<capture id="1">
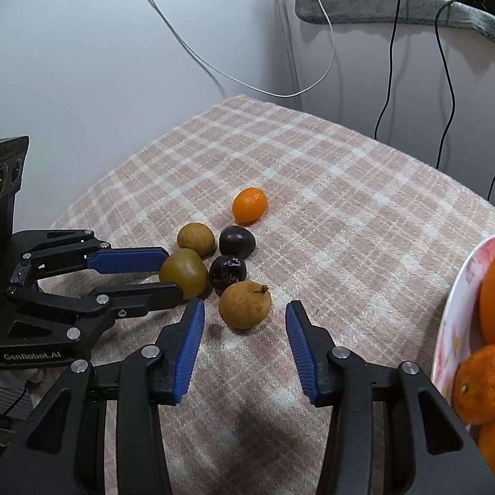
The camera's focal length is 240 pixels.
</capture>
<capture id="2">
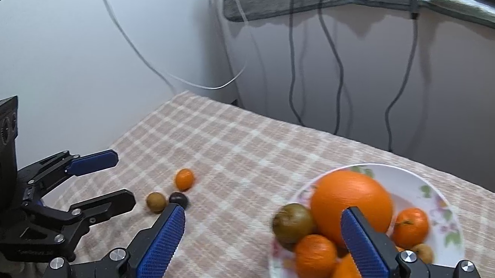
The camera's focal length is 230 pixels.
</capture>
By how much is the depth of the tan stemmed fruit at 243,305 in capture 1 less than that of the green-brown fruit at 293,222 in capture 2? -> 46 mm
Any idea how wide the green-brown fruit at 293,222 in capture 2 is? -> about 34 mm
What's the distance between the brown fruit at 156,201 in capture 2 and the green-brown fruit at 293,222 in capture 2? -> about 183 mm
